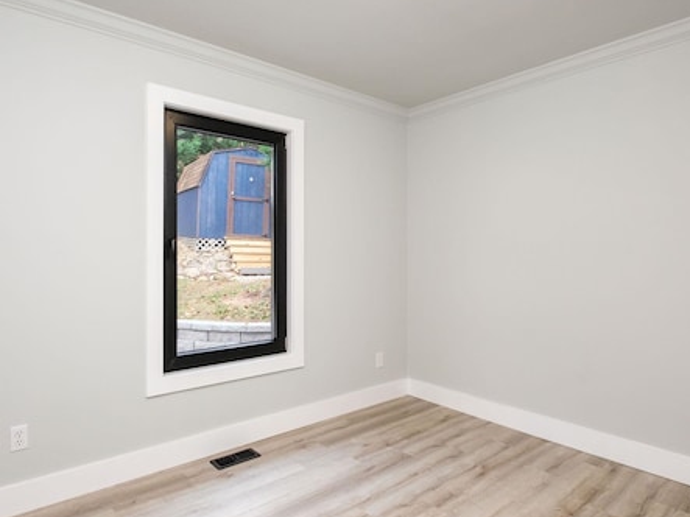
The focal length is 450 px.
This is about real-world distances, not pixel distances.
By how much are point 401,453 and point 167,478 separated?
1.39 metres

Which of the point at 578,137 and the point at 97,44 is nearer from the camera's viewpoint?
the point at 97,44

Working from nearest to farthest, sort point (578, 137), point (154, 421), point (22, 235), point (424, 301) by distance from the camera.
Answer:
point (22, 235), point (154, 421), point (578, 137), point (424, 301)

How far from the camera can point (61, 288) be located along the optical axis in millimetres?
2213

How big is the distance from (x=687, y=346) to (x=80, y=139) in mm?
3454

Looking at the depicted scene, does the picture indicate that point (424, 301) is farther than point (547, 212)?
Yes

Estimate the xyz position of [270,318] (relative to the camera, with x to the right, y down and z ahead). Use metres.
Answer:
(-0.55, 0.44, 3.23)

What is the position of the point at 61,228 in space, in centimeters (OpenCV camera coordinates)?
(-145, -15, 223)

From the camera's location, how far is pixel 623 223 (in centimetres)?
281

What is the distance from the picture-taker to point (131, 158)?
2.46m

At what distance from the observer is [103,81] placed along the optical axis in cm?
238

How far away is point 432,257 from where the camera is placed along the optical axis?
3856mm

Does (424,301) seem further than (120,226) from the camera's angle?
Yes

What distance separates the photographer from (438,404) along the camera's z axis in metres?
3.73

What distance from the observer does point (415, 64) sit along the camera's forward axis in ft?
10.1

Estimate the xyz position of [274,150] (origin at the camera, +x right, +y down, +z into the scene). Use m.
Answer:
(-0.51, -0.77, 3.23)

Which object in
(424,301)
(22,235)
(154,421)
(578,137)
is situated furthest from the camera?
(424,301)

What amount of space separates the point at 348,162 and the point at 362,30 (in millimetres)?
1112

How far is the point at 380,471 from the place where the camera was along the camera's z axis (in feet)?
8.40

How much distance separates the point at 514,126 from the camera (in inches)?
132

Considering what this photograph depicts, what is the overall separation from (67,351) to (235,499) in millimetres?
1146

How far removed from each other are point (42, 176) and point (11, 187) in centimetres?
15

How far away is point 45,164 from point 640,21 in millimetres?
3209
